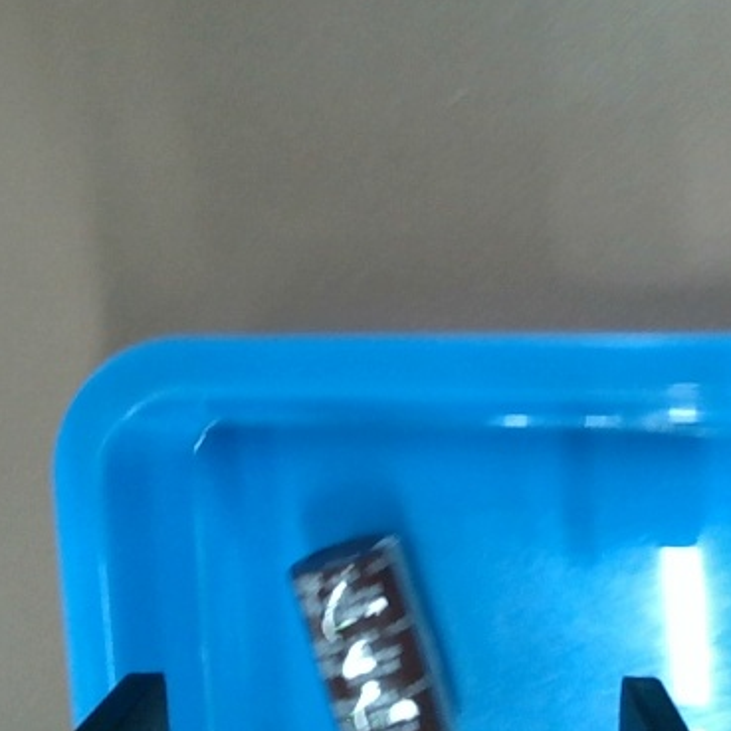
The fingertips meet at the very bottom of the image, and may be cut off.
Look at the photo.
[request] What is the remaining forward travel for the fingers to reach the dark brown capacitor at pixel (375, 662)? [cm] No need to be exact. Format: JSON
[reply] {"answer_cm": 3}
